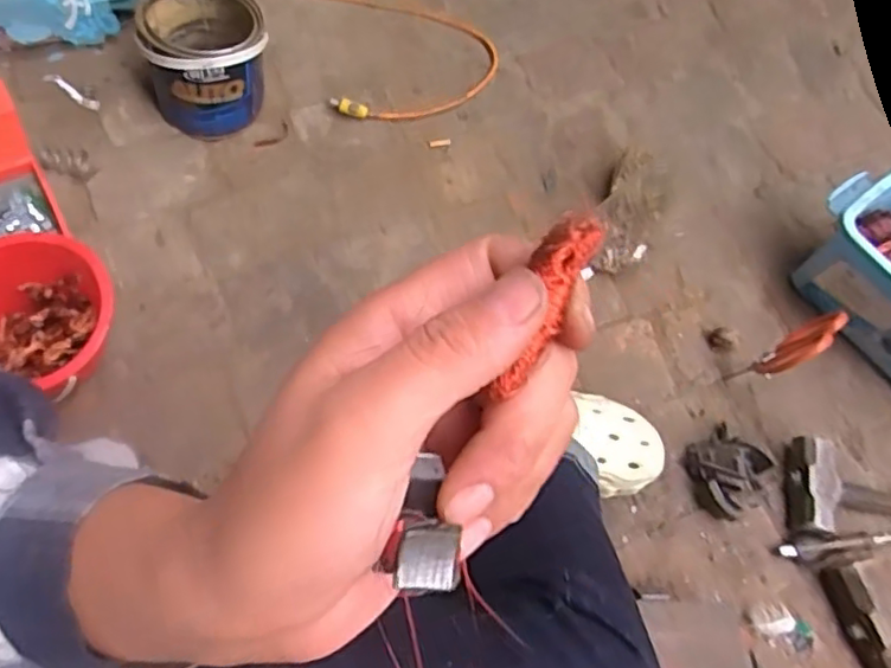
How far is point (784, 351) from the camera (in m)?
0.786
